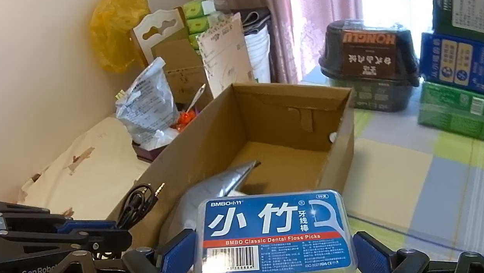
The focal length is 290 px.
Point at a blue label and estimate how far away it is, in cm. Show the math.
Position in the image: (274, 240)
Edge pixels: (203, 239), (344, 230)
Apparent size = √((344 - 203)² + (239 - 230)²) = 141 px
Physical size ≈ 6.3 cm
Distance = focal length × physical size / apparent size = 290 × 6.3 / 141 = 13.0 cm
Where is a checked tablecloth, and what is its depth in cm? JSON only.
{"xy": [469, 207], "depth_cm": 35.9}
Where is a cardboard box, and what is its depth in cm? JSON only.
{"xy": [338, 144], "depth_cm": 33.3}
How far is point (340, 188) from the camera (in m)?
0.40
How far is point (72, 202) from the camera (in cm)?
96.6
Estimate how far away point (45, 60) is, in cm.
105.1
